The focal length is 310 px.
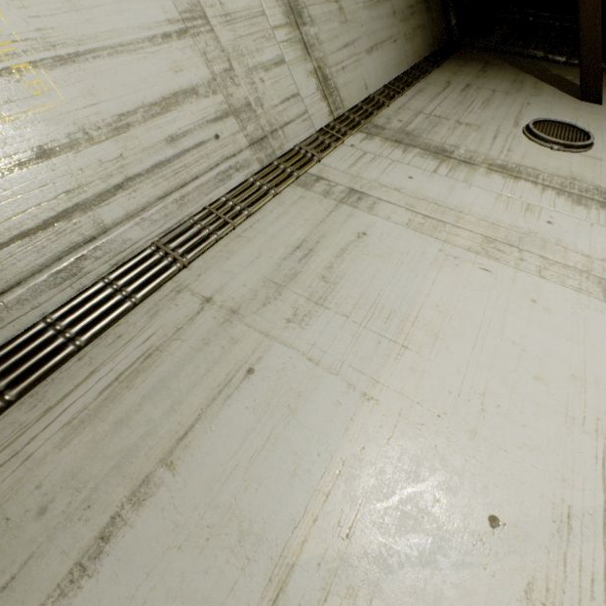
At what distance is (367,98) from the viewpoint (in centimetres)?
448

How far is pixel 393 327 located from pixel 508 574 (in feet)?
4.21

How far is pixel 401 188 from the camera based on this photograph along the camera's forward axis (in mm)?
3178

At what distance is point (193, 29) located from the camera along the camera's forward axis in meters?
2.71

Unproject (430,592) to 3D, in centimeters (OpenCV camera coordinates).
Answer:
(52, 118, 125)

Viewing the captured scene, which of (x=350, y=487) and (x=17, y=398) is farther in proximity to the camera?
(x=17, y=398)

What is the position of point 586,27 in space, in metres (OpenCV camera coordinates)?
(4.16, -4.03, 4.57)

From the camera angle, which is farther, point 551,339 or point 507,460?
point 551,339

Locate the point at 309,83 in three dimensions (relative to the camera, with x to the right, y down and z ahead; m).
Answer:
(0.08, -2.62, 3.76)

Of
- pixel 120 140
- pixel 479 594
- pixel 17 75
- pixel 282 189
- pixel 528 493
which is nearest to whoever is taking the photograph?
pixel 479 594

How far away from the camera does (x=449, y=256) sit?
2554mm

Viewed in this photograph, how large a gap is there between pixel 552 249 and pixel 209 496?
10.3ft

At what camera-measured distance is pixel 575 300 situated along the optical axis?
229cm

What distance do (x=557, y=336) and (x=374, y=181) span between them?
7.00 feet

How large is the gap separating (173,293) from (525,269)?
2.71m

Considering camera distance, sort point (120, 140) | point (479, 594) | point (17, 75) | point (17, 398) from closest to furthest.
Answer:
point (479, 594), point (17, 398), point (17, 75), point (120, 140)

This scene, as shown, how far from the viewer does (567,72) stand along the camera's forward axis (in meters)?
6.10

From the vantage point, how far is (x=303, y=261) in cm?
245

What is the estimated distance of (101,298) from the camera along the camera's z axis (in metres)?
2.05

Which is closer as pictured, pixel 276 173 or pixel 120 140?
pixel 120 140

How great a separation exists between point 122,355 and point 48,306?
610 mm

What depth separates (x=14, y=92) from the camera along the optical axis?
6.21 feet

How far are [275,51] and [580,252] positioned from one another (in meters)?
3.57
